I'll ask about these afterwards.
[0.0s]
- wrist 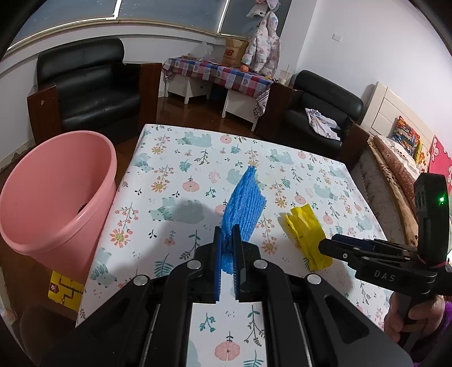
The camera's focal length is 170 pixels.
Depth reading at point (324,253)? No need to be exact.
16cm
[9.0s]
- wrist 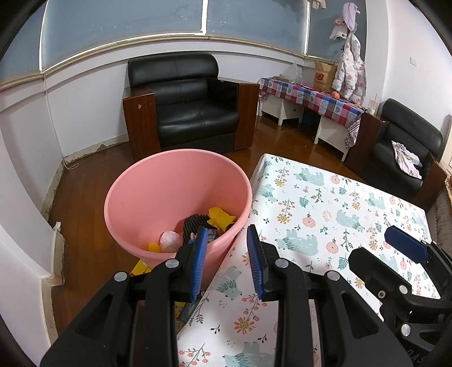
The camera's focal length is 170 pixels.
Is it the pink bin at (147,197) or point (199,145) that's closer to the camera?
the pink bin at (147,197)
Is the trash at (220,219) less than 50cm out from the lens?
yes
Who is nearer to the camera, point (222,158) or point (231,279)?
point (231,279)
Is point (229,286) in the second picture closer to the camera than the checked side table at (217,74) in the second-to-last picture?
yes
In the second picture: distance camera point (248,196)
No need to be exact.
23cm
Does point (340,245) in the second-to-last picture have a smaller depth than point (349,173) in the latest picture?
yes
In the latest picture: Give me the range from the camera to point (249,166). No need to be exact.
123cm
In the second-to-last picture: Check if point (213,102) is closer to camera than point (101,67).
no
